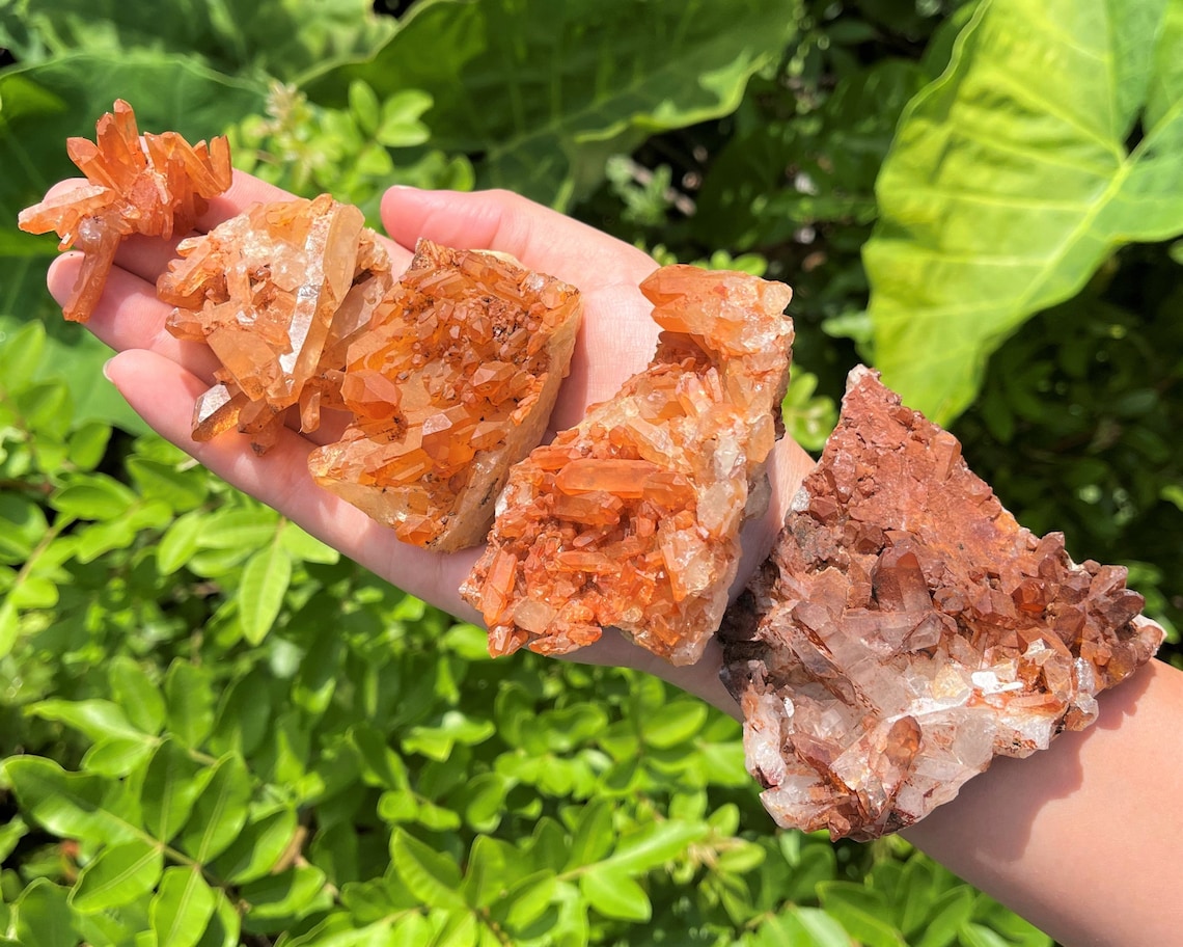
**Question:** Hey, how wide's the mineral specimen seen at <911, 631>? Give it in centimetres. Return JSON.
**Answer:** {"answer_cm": 8.3}

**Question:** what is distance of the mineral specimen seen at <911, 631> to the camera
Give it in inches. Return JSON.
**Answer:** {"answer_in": 11.0}

